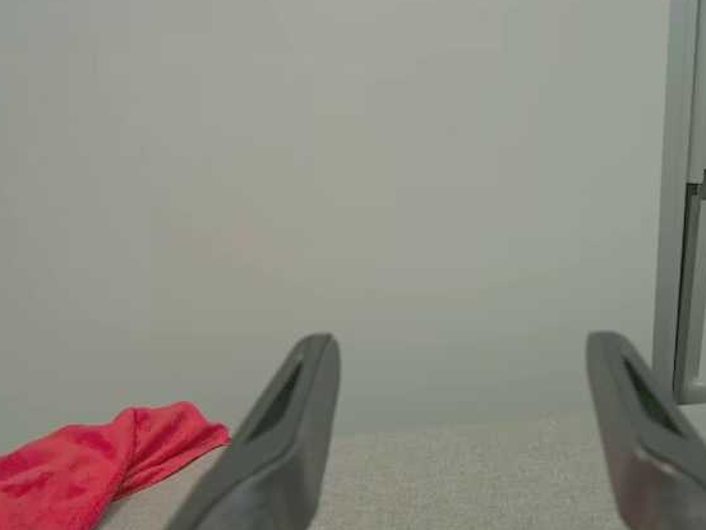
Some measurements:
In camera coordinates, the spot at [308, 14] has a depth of 605mm.
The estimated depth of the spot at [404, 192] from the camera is 651mm.
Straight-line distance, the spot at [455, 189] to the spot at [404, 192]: 53mm.
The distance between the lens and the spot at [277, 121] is 639mm.
